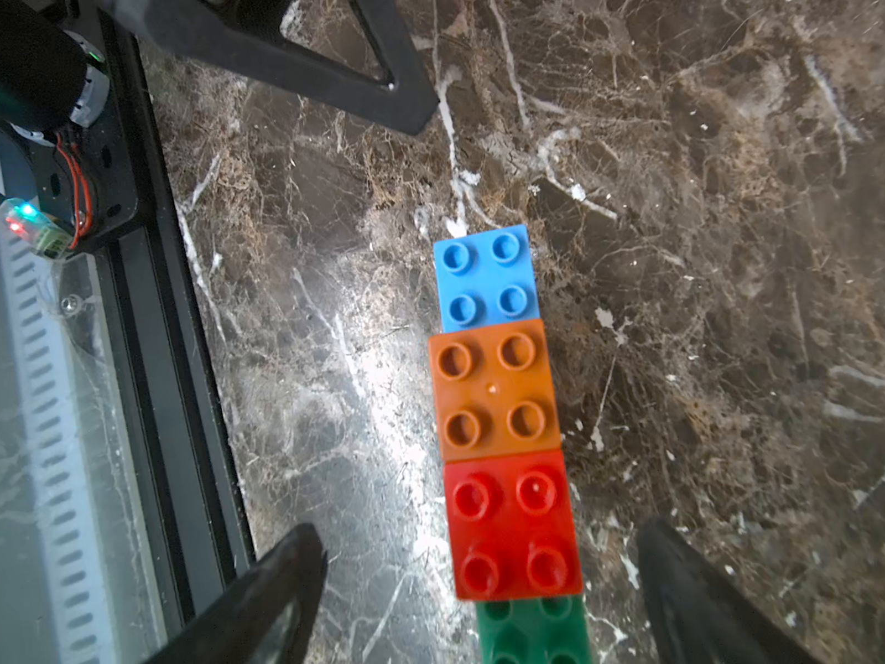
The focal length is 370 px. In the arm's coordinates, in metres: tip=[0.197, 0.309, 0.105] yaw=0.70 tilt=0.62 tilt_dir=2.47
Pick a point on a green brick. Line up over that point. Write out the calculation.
Green brick: pixel (532, 632)
Going straight down, the gripper lands at: (481, 543)
Error right in the picture: about 0.013 m
Error up in the picture: about -0.024 m
Picture right, in the arm's axes = (cos(yaw), sin(yaw)) = (cos(0.70), sin(0.70)) = (0.765, 0.644)
Picture up, in the arm's axes = (-sin(yaw), cos(yaw)) = (-0.644, 0.765)
Move = error right * picture right + error up * picture up = 0.013 * (0.765, 0.644) + (-0.024) * (-0.644, 0.765) = (0.025, -0.010) m
New position = tip + move = (0.197, 0.309) + (0.025, -0.010) = (0.222, 0.299) m
Length of the move = sqrt(0.025^2 + (-0.010)^2) = 0.027 m
Already lined up (within 0.02 m)? 0.027 >= 0.02, so no
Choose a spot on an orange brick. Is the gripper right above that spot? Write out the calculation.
Orange brick: pixel (492, 391)
Going straight down, the gripper lands at: (481, 543)
Error right in the picture: about 0.004 m
Error up in the picture: about 0.036 m
Picture right, in the arm's axes = (cos(yaw), sin(yaw)) = (cos(0.70), sin(0.70)) = (0.765, 0.644)
Picture up, in the arm's axes = (-sin(yaw), cos(yaw)) = (-0.644, 0.765)
Move = error right * picture right + error up * picture up = 0.004 * (0.765, 0.644) + 0.036 * (-0.644, 0.765) = (-0.020, 0.030) m
New position = tip + move = (0.197, 0.309) + (-0.020, 0.030) = (0.177, 0.339) m
Length of the move = sqrt((-0.020)^2 + 0.030^2) = 0.036 m
Lined up (within 0.02 m)? 0.036 >= 0.02, so no
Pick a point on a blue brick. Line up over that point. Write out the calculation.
Blue brick: pixel (487, 279)
Going straight down, the gripper lands at: (481, 543)
Error right in the picture: about 0.000 m
Error up in the picture: about 0.068 m
Picture right, in the arm's axes = (cos(yaw), sin(yaw)) = (cos(0.70), sin(0.70)) = (0.765, 0.644)
Picture up, in the arm's axes = (-sin(yaw), cos(yaw)) = (-0.644, 0.765)
Move = error right * picture right + error up * picture up = 0.000 * (0.765, 0.644) + 0.068 * (-0.644, 0.765) = (-0.044, 0.052) m
New position = tip + move = (0.197, 0.309) + (-0.044, 0.052) = (0.153, 0.361) m
Length of the move = sqrt((-0.044)^2 + 0.052^2) = 0.068 m
Already lined up (within 0.02 m)? 0.068 >= 0.02, so no
